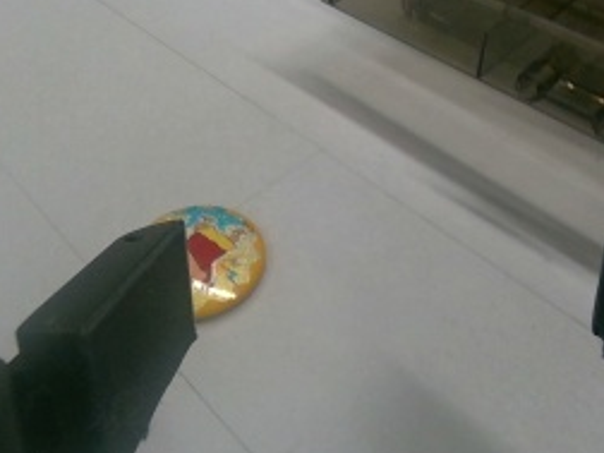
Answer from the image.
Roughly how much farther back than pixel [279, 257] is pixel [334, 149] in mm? 31 millimetres.
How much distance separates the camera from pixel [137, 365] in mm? 78 millimetres.
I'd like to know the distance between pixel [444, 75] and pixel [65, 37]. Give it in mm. 188 millimetres.
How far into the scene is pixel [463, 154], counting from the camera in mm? 201 millimetres.
